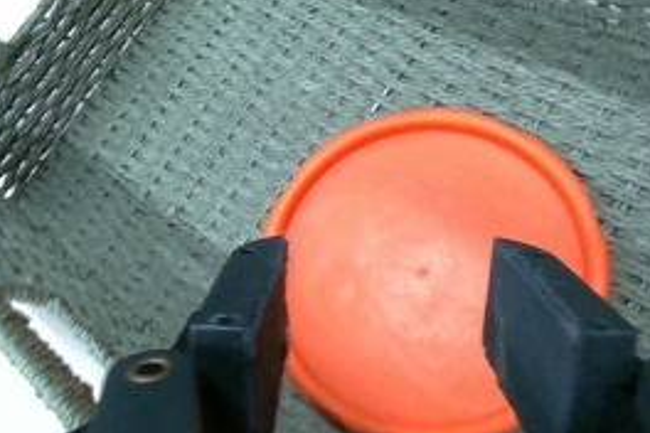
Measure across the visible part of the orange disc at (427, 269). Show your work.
Physical span ≈ 14.7 cm
Endpoints: (327, 413), (524, 133)
Apparent span = √((524 - 327)² + (413 - 133)²) = 342 px
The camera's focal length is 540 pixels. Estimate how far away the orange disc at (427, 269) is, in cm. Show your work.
Depth = focal length × physical span / apparent span = 540 × 14.7 / 342 = 23.2 cm
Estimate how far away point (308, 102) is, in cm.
30.4
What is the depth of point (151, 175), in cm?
32.7
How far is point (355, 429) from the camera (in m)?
0.222
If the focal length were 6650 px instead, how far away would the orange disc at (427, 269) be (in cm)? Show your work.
Depth = focal length × physical span / apparent span = 6650 × 14.7 / 342 = 285.8 cm
